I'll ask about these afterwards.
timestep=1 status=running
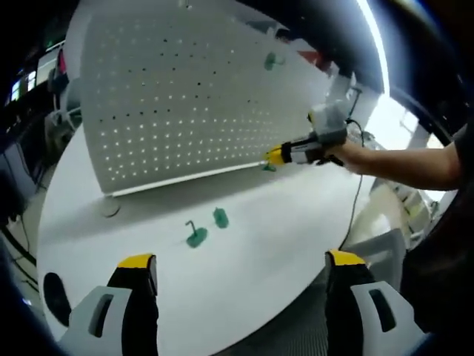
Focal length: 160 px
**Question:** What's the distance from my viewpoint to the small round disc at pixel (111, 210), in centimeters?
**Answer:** Roughly 24.8 cm.

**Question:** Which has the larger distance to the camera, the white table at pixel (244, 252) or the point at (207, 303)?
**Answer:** Farther: the white table at pixel (244, 252)

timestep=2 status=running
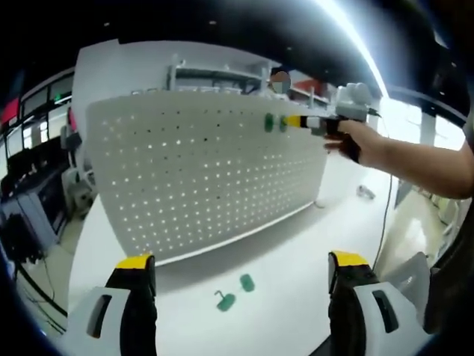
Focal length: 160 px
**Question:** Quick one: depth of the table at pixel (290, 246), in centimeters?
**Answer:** It's 40.4 cm away.

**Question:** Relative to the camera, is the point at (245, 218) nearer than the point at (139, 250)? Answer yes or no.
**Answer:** No

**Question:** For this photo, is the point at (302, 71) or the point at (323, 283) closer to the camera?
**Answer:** It looks like the point at (323, 283) is nearer.

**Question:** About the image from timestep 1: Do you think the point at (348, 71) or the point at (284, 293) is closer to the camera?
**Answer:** The closer one is the point at (284, 293).

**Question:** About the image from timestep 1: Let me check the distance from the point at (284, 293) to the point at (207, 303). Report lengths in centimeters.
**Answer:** It's about 13.7 cm.

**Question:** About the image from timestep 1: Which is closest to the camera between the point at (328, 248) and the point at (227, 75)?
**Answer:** The nearer one is the point at (227, 75).

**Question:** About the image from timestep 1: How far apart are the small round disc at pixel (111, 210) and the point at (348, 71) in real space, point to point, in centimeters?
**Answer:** That's roughly 601.4 cm.

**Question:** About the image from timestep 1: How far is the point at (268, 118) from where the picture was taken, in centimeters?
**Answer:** Estimated at 40.7 cm.

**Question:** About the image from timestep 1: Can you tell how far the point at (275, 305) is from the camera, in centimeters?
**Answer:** Its depth is about 20.4 cm.

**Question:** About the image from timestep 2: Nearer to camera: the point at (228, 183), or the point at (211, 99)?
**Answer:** The point at (211, 99) is closest.

